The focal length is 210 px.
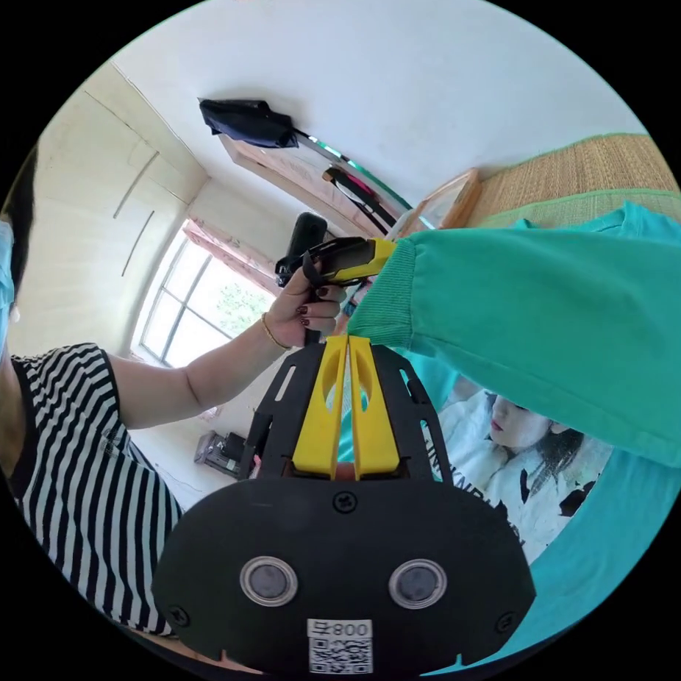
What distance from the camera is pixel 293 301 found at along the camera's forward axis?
0.750ft

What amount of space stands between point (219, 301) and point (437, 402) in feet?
13.099

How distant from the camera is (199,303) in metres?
3.358

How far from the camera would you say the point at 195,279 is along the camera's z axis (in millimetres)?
3222

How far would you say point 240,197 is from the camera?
2.835 metres

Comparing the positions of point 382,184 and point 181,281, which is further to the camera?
point 181,281

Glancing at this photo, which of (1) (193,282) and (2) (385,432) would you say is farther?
(1) (193,282)

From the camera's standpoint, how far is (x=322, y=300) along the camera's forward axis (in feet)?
0.745

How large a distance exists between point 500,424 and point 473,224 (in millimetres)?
565

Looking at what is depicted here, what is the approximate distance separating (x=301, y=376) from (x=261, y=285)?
356.4cm

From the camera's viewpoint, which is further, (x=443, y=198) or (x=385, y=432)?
(x=443, y=198)

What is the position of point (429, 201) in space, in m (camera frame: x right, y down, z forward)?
(0.409, -0.651, 0.791)

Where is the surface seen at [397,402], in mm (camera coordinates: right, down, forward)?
(22, 24, 78)

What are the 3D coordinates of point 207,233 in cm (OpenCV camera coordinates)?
(-227.8, -181.7, 283.9)

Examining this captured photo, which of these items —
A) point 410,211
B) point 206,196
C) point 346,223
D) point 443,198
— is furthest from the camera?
point 206,196

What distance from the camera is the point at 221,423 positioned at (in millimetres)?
3673

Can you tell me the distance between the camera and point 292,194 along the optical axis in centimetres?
188.0

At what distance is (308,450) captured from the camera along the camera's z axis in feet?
0.205

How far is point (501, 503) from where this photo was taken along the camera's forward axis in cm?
13.0

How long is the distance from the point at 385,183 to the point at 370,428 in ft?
4.358

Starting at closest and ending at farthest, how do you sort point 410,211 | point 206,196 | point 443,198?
point 443,198 → point 410,211 → point 206,196

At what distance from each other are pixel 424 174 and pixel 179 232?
431.5 centimetres

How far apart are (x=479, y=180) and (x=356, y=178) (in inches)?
30.23
